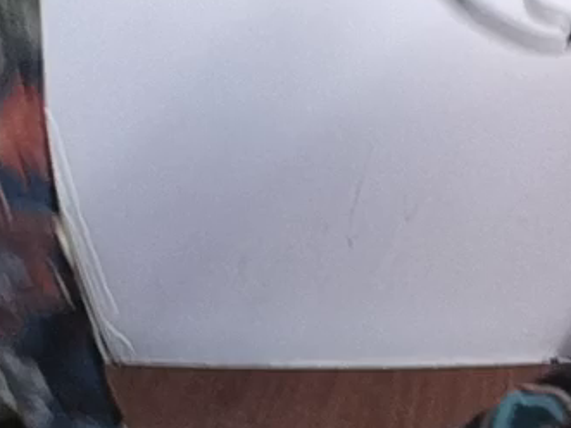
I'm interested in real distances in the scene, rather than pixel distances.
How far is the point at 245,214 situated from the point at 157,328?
9.65 inches

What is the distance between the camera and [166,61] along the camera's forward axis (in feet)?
2.18

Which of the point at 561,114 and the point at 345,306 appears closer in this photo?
the point at 561,114

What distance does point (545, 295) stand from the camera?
0.64 m

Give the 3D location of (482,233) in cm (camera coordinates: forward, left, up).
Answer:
(63.3, -22.3, -2.1)

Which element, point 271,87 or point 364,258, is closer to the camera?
point 271,87

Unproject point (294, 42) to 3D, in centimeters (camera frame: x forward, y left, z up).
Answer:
(61.3, -0.6, 18.6)

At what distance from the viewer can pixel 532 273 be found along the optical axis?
0.63 meters

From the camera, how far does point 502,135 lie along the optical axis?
0.58 meters

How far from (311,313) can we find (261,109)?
0.27 meters

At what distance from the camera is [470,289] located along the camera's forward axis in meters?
0.66

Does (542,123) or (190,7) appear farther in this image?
(190,7)

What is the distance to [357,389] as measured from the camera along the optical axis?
63.1 centimetres

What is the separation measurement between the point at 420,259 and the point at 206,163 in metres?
0.28

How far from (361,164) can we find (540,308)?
0.909 ft

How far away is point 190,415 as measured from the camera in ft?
2.12

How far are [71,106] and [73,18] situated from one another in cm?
11.4

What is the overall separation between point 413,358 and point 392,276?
0.11 metres

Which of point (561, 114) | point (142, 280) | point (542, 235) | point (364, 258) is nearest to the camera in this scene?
point (561, 114)

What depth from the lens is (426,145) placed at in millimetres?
614

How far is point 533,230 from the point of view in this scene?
61.2 centimetres

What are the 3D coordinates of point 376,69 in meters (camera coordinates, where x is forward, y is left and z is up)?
(0.599, -0.094, 0.153)

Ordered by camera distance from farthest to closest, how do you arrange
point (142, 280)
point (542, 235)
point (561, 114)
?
point (142, 280) > point (542, 235) > point (561, 114)
